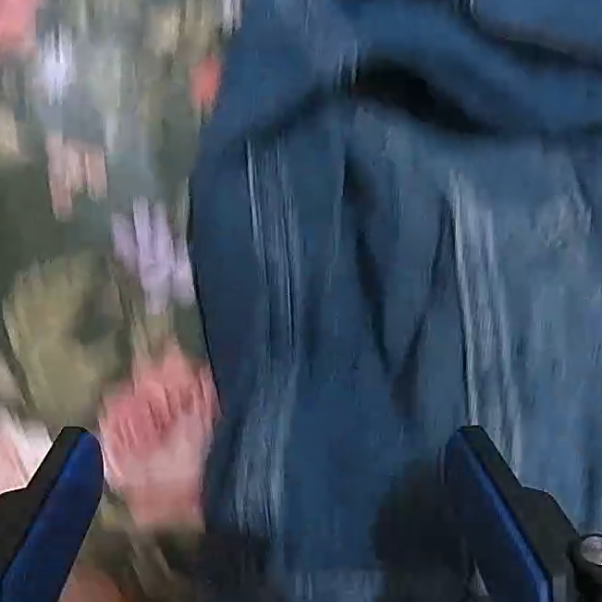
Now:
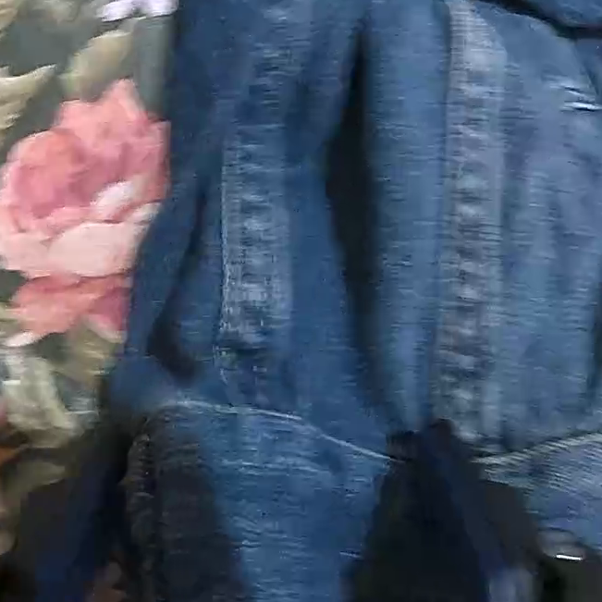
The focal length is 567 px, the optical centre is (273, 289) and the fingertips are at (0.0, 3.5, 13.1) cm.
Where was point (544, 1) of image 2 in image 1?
[530, 120]
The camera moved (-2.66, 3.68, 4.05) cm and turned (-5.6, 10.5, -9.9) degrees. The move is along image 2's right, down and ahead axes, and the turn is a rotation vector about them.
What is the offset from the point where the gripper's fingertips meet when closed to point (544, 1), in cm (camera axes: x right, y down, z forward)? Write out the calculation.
Same point in image 1: (530, 120)
Lens distortion: too large to triangulate
Depth ≈ 17.8 cm
Right of the camera ≈ 10.3 cm
Down from the camera ≈ -11.0 cm
From the fingertips = (right, down, depth) - fingertips = (10.3, -11.0, 17.8) - (0.0, 3.5, 13.1) = (10.3, -14.5, 4.7) cm
Between the fingers? no
